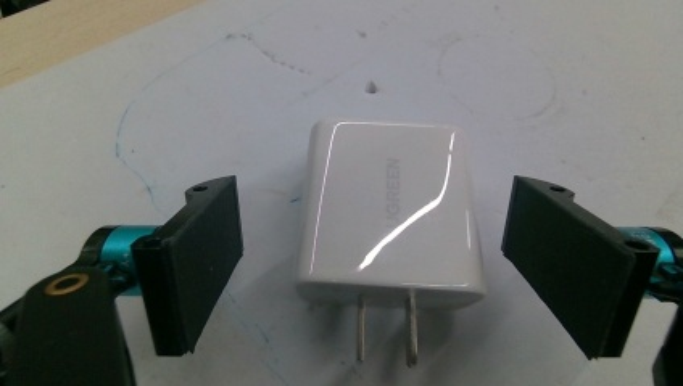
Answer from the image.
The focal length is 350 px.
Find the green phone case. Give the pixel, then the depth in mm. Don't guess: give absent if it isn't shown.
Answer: absent
Which sits further from the lens, the point at (x=558, y=229) or the point at (x=306, y=66)? Reply in plain English.
Answer: Of the point at (x=306, y=66) and the point at (x=558, y=229), the camera is farther from the point at (x=306, y=66).
Give the pixel coordinates of a white UGREEN plug-in charger. Don't guess: give absent if it isn't shown.
Answer: (x=390, y=217)
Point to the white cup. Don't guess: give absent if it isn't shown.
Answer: absent
